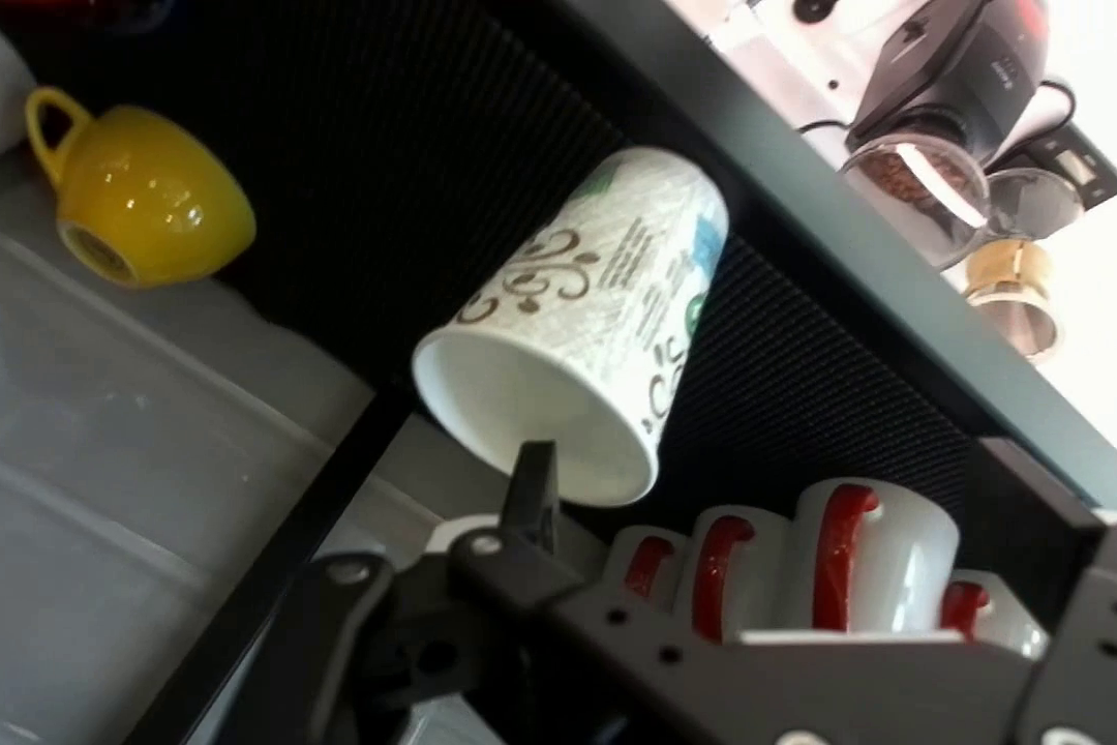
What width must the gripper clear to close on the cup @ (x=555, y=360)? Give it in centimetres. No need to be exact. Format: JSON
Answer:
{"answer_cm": 7}
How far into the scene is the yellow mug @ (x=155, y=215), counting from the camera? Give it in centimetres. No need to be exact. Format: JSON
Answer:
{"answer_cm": 39}
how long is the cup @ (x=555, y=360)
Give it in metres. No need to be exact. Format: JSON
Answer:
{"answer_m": 0.13}
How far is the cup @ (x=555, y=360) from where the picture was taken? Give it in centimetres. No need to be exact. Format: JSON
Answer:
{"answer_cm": 22}
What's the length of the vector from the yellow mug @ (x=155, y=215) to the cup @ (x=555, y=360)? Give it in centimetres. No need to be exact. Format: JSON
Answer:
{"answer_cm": 30}
